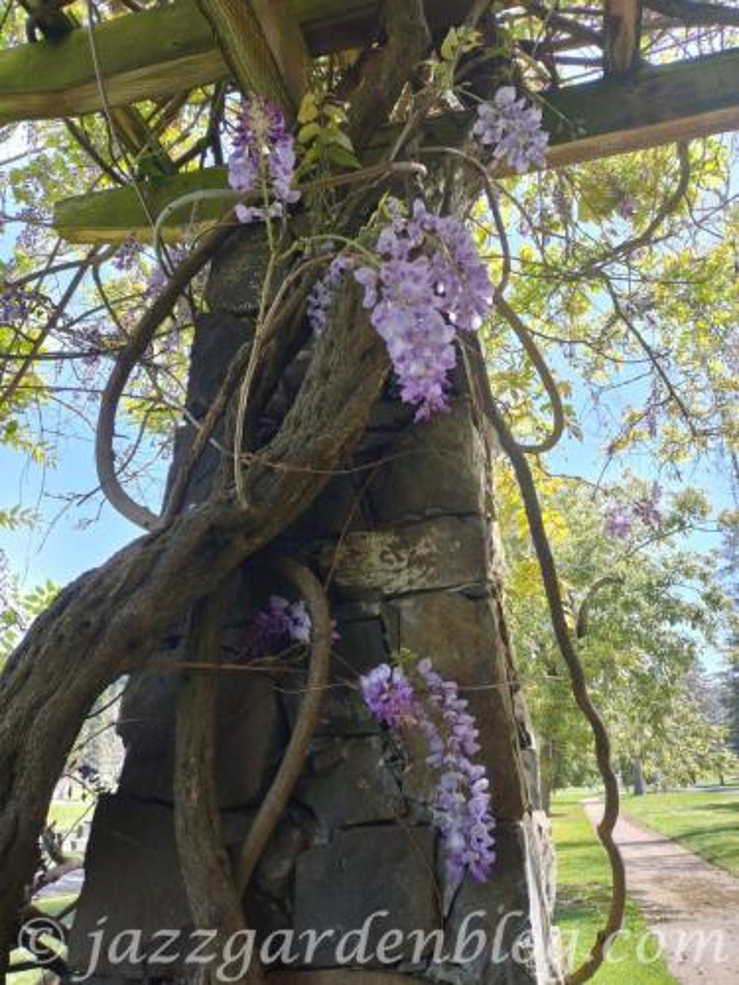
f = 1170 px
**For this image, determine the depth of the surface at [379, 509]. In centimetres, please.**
Roughly 192.7 centimetres from the viewpoint.

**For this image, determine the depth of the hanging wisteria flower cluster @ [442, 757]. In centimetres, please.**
Roughly 168.7 centimetres from the viewpoint.

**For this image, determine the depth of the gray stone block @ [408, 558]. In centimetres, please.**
Roughly 187.0 centimetres from the viewpoint.

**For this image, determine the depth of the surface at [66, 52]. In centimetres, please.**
Roughly 214.1 centimetres from the viewpoint.

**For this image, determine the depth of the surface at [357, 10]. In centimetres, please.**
Roughly 202.8 centimetres from the viewpoint.

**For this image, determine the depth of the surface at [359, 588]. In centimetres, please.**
Roughly 188.0 centimetres from the viewpoint.

